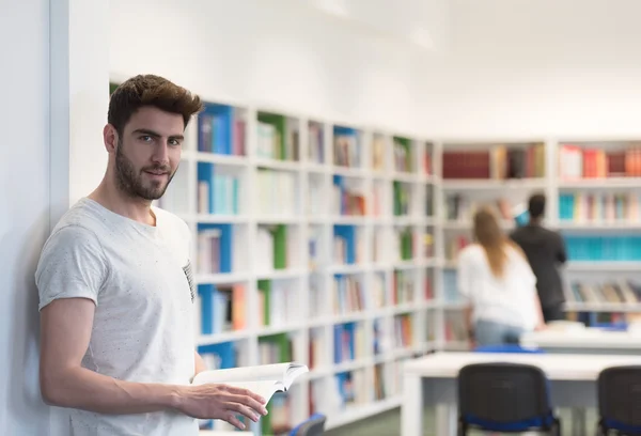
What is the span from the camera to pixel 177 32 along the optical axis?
6.89 metres

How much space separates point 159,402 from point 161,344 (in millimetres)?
166

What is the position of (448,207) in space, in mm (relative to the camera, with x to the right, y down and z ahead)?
(1288, -102, 10234)

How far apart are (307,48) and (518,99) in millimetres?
2880

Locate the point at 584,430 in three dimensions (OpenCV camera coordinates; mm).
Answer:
(1856, 1488, 7117)

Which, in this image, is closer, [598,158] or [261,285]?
[261,285]

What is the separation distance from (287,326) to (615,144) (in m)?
4.40

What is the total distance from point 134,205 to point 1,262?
1.09 ft

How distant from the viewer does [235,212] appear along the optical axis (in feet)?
22.3

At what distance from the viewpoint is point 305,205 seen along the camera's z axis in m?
7.72

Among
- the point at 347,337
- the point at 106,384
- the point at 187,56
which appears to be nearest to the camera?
the point at 106,384

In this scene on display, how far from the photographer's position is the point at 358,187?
8758 millimetres

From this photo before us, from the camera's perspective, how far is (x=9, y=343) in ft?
7.71

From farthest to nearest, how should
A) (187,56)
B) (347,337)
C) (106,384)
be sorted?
(347,337)
(187,56)
(106,384)

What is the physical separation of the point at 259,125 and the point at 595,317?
435cm

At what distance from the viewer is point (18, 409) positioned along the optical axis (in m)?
2.40

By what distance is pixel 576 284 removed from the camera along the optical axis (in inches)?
388

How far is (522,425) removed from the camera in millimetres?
5457

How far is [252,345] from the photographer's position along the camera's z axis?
687 cm

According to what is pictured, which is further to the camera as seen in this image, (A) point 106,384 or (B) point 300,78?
(B) point 300,78

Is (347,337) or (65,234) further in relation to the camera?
(347,337)

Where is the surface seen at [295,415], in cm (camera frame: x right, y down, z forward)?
(-19, 146, 752)

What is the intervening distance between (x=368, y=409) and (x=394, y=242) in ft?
5.32
